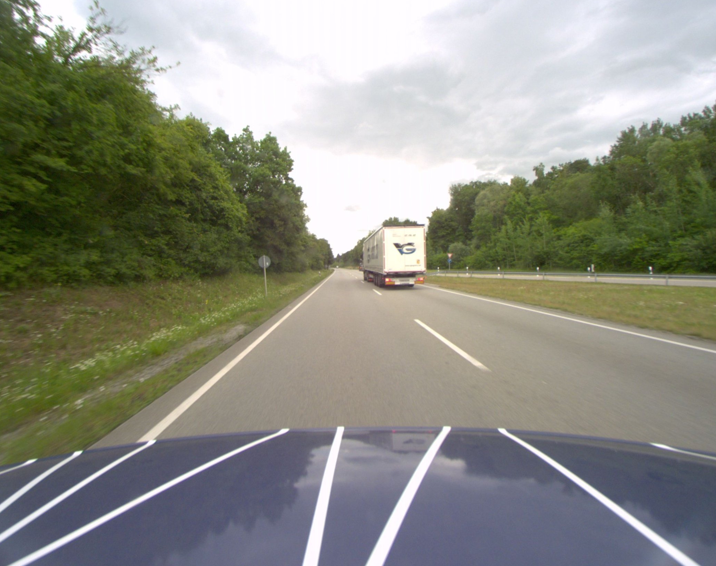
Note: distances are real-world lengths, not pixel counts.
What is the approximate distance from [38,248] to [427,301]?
43.0 feet

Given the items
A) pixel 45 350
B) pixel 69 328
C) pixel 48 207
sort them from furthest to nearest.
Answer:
pixel 48 207 > pixel 69 328 > pixel 45 350

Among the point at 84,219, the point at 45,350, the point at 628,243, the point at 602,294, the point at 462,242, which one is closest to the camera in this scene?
the point at 45,350

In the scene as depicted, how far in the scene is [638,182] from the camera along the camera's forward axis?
53217 mm

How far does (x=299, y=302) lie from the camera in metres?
14.7

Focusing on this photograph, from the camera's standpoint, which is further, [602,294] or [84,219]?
[602,294]

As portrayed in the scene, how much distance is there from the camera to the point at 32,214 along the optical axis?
725 centimetres

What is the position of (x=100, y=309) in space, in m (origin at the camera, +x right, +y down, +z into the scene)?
(-7.10, 0.74, 8.27)

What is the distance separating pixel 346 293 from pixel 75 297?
42.6 feet

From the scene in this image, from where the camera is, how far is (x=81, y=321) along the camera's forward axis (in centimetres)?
745

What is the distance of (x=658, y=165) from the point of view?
42262 millimetres

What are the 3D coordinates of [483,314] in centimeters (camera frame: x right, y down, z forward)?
(397, 97, 1037)

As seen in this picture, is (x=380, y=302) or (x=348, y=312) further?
(x=380, y=302)

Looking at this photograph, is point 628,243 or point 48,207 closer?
point 48,207

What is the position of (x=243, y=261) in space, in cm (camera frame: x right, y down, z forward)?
(-881, -167, 2337)

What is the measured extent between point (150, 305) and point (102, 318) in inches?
93.5

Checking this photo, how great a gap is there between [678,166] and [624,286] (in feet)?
89.5

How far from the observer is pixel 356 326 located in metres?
8.67

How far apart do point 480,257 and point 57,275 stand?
66571mm

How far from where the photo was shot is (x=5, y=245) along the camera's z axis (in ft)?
22.1

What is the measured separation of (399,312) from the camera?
10972 mm

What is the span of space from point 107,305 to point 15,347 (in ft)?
10.6

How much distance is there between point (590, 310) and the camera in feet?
36.4
